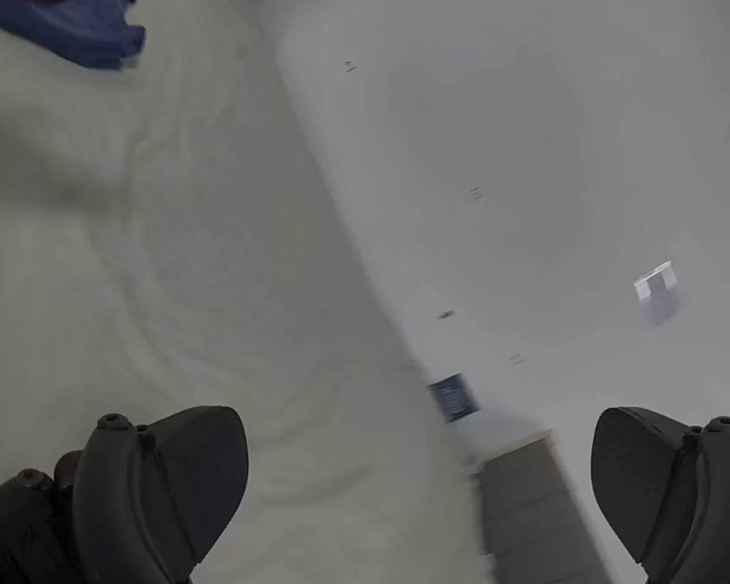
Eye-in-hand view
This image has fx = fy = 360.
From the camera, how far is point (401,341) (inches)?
roughly 36.7 inches
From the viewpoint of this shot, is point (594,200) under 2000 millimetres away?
yes
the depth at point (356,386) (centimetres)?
roughly 58.2 centimetres
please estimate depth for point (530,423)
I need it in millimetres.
roughly 1190 millimetres
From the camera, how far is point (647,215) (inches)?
roughly 37.8 inches
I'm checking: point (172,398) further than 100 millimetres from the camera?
yes
